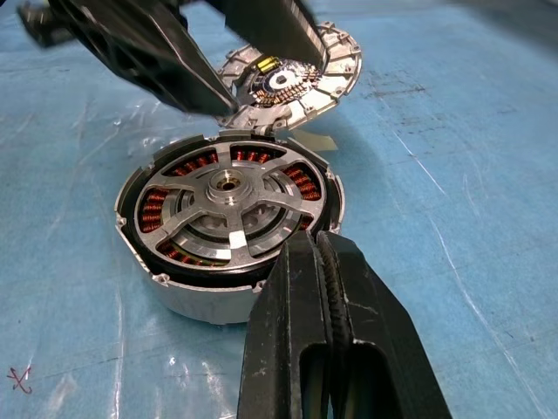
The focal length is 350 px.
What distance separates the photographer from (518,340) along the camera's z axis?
0.457 ft

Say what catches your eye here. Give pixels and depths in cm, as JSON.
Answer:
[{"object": "spoked rotor", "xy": [232, 196], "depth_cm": 14.1}, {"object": "motor housing", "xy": [228, 230], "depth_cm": 12.9}, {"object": "lid", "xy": [296, 73], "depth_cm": 19.9}]

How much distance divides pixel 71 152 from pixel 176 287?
15.3cm

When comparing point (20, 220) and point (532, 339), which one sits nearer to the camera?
point (532, 339)

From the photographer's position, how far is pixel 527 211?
19.1 centimetres

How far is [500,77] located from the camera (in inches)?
12.21

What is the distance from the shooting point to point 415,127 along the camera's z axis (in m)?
0.25

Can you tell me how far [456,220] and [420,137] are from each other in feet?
0.26

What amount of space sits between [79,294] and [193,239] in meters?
0.06

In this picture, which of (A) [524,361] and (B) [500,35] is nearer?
(A) [524,361]

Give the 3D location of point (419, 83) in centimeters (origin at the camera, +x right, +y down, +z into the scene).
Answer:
(12.4, -11.2, 29.6)

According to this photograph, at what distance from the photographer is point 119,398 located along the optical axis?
120 millimetres

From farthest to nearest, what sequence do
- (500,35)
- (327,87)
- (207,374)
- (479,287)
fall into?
(500,35), (327,87), (479,287), (207,374)

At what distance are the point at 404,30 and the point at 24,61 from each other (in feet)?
1.26

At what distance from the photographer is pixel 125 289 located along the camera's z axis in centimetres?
15.0

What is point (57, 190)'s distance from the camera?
0.19m

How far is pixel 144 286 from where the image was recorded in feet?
0.49

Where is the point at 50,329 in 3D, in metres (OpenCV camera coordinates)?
(-0.090, 0.047, 0.136)
